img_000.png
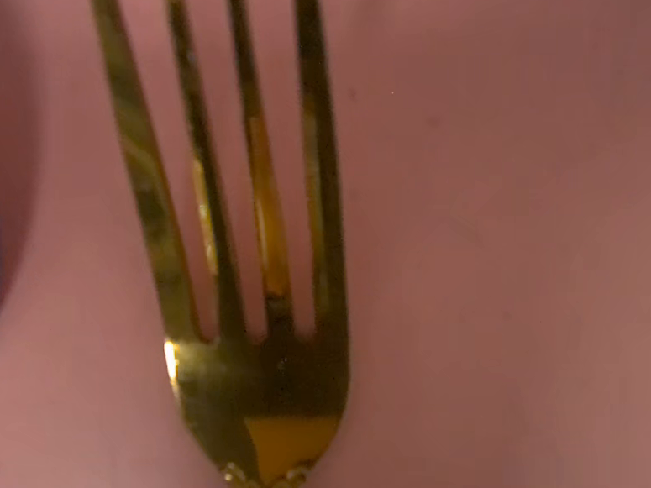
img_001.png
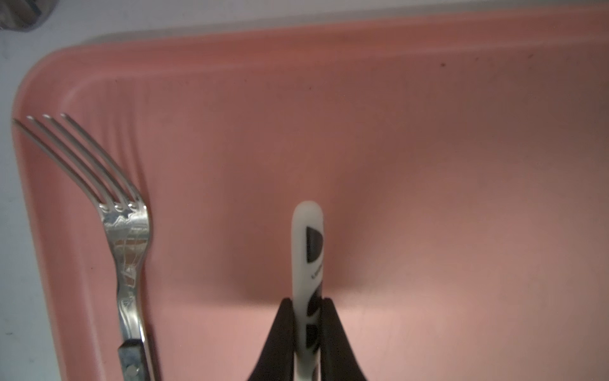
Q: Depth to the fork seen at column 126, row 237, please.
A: Approx. 10.6 cm
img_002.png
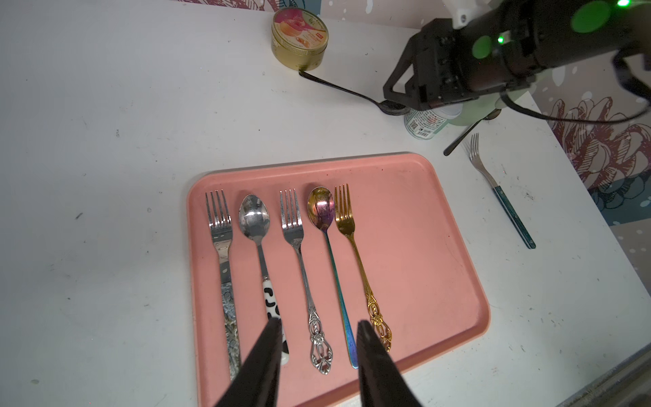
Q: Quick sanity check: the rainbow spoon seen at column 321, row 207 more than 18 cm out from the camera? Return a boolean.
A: True
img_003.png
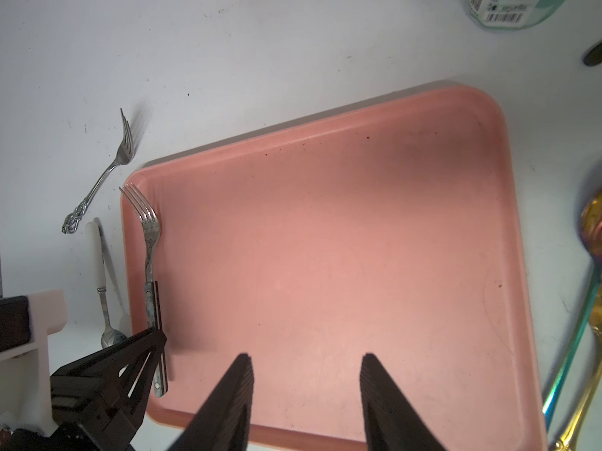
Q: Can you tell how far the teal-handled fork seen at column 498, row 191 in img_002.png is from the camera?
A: Approx. 42.5 cm
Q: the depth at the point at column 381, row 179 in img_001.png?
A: Approx. 10.3 cm
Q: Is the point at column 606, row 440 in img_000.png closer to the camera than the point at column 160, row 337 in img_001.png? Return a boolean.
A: True
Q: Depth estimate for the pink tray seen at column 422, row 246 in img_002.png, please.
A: Approx. 34.8 cm
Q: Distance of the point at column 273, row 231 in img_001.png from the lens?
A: Approx. 10.6 cm
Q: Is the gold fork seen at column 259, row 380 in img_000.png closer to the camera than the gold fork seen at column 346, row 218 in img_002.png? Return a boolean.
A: True
